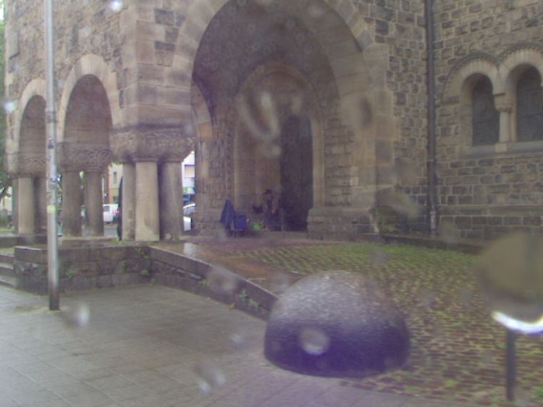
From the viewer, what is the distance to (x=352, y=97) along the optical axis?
14972 millimetres

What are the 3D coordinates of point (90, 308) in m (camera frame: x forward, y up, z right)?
(8.99, -1.32, -2.38)

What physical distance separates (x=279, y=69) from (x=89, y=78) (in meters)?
5.43

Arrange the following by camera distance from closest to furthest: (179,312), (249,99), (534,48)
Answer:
1. (179,312)
2. (534,48)
3. (249,99)

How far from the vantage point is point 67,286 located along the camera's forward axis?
33.6ft

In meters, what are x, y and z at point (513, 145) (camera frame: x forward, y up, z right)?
(14.34, 1.11, 4.77)

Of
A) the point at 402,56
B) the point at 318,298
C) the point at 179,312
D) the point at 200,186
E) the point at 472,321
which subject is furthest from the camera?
the point at 200,186

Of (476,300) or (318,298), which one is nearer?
(318,298)

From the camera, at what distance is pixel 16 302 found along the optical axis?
31.3 ft

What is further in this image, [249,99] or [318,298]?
[249,99]

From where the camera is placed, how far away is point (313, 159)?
16.0 m

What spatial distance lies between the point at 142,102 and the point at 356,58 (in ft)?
17.0

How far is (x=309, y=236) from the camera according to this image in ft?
52.3

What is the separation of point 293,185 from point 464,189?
470 cm

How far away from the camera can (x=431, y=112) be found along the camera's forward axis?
15.4m

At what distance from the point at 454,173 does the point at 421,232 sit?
1.37 meters

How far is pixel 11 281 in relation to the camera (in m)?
11.6

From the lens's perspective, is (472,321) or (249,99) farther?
(249,99)

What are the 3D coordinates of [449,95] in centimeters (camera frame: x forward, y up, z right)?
(1516, 219, 373)

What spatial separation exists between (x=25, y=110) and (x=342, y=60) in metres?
7.17

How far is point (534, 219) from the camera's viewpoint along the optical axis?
13526 millimetres

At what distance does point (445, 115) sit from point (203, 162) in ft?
23.4

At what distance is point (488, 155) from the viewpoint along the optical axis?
14471mm
